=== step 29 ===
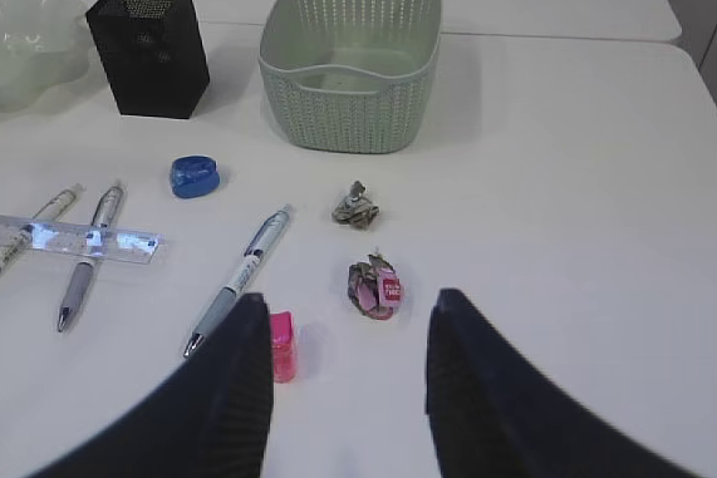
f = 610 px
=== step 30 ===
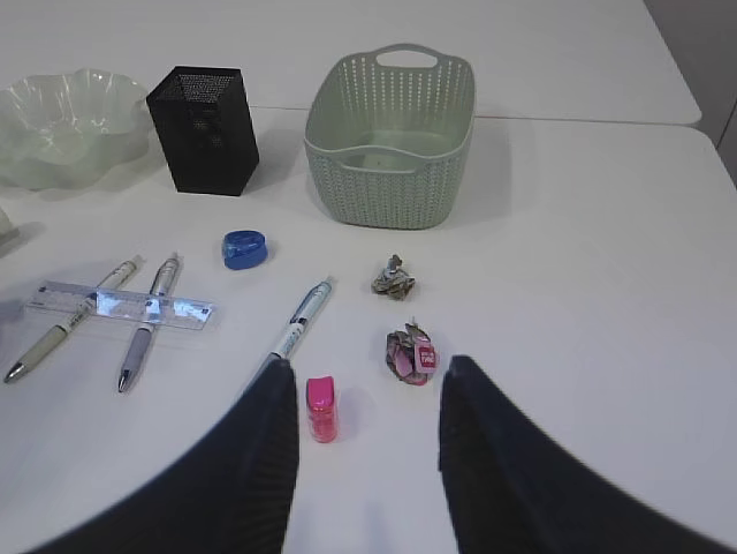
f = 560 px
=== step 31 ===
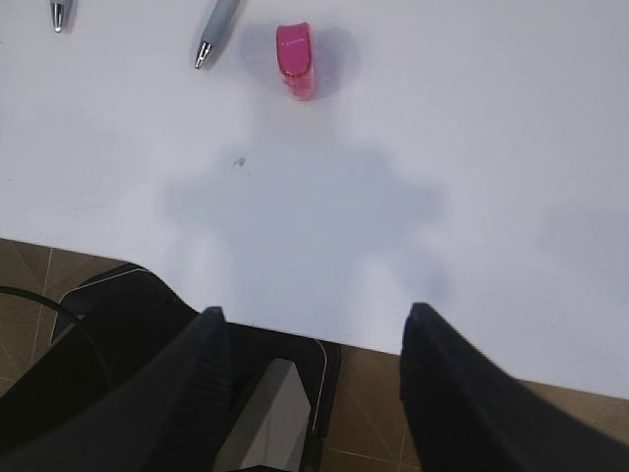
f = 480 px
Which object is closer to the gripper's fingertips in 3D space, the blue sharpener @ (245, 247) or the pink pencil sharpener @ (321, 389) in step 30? pink pencil sharpener
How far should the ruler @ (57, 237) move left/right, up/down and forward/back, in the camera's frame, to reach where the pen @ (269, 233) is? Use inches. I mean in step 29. 6.5 to the right; 0.1 up; 0.2 back
